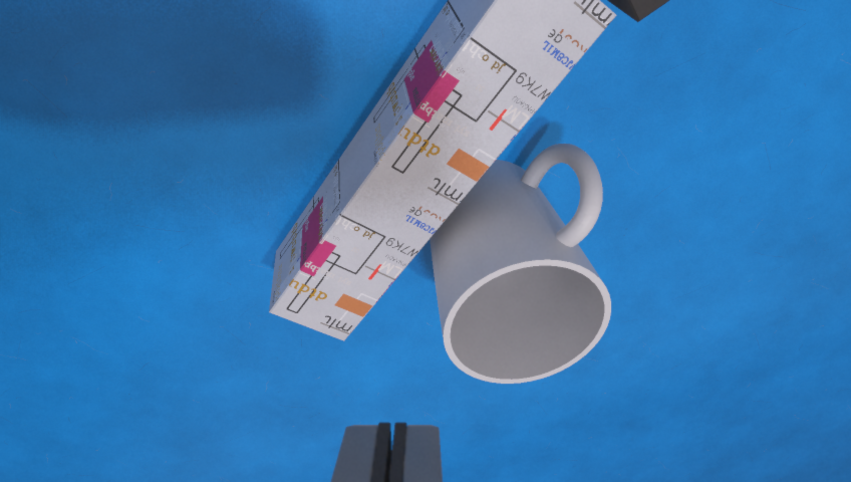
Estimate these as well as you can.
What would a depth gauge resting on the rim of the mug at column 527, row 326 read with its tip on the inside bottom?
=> About 9.3 centimeters.
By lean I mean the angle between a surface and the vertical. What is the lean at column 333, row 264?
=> About 90°.
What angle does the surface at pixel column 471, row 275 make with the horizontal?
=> About 88°.
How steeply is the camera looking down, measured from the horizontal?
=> About 52°.
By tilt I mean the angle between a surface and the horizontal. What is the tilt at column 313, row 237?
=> About 90°.
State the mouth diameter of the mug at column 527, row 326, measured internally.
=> About 7.5 centimeters.
